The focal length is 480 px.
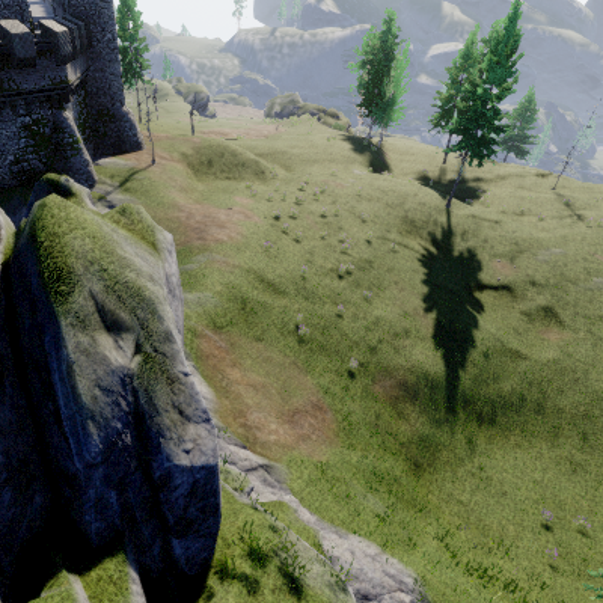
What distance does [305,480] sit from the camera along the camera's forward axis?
17.7 meters

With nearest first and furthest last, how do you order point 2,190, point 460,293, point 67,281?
point 67,281
point 2,190
point 460,293

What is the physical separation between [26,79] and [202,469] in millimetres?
31989

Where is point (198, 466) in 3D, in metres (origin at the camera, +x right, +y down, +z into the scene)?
(-2.02, 3.22, 8.86)

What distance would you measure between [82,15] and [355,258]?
28.6 meters

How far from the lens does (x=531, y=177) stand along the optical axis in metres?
60.5

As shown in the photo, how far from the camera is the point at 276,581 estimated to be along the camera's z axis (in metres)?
10.0

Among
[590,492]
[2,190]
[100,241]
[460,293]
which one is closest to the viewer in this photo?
[100,241]

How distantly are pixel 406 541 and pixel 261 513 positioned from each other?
826 cm

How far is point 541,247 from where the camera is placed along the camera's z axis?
4286 cm

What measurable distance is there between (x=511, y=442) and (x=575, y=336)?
10642 mm

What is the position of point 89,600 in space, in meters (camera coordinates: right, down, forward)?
(-3.35, 4.73, 6.73)

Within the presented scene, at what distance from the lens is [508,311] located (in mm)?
36848

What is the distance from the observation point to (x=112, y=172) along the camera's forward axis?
126 feet

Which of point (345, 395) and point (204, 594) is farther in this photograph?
point (345, 395)

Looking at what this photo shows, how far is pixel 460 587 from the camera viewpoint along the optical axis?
16.4 metres

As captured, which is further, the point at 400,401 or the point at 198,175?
the point at 198,175

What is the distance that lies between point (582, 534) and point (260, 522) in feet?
60.1

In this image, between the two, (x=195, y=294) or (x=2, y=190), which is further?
(x=2, y=190)

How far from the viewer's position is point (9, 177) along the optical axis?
105ft

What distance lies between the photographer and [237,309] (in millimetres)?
25543

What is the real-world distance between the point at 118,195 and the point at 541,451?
32.4 m

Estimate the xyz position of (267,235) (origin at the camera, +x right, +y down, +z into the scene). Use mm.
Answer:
(-2547, -4315, 34204)
